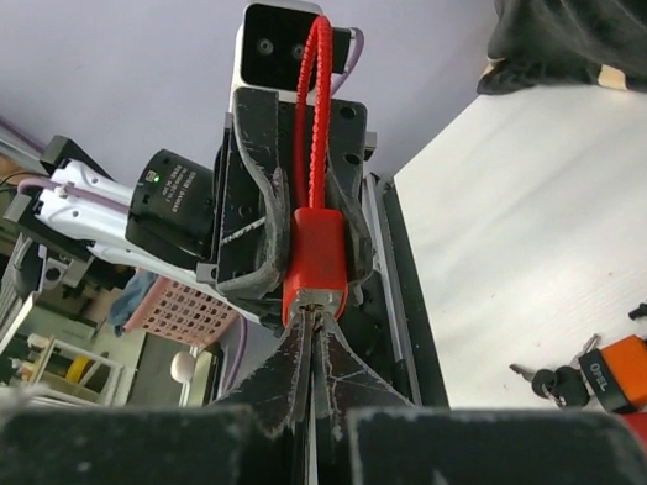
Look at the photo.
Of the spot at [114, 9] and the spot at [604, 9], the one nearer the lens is the spot at [604, 9].
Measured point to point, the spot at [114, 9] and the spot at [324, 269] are 61.7 cm apart.
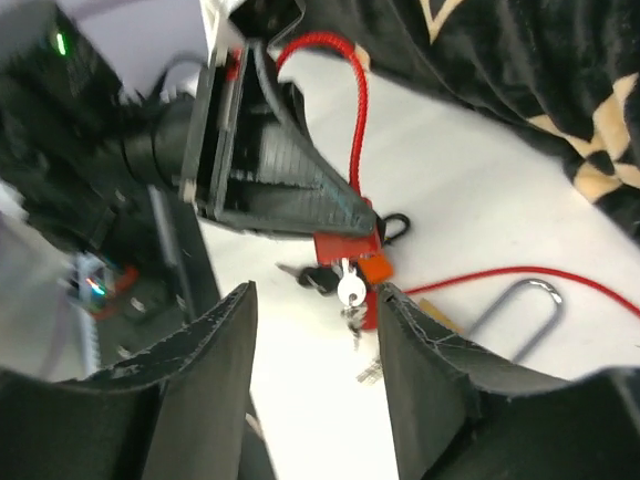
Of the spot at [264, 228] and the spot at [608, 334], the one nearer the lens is the spot at [264, 228].
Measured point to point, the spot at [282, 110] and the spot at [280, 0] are 7.6 cm apart.
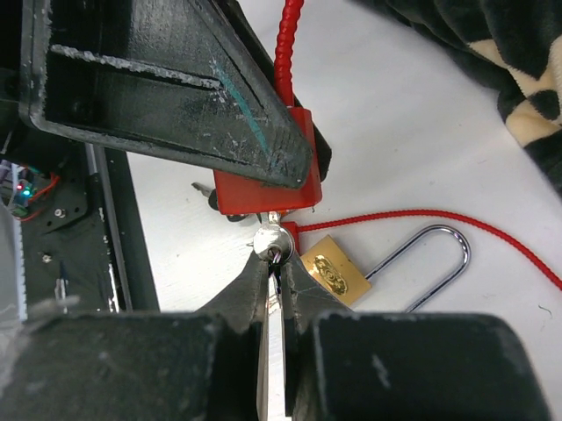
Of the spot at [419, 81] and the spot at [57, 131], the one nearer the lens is the spot at [57, 131].
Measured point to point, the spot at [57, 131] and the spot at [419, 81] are 31.0 cm apart.
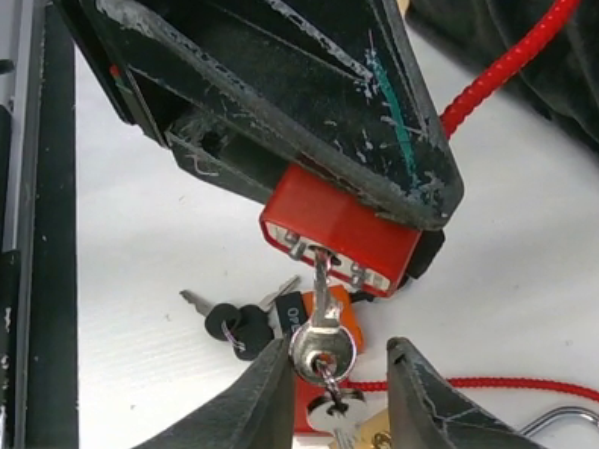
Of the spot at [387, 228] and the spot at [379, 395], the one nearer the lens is the spot at [387, 228].
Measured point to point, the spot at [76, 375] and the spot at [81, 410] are 2.6 cm apart.
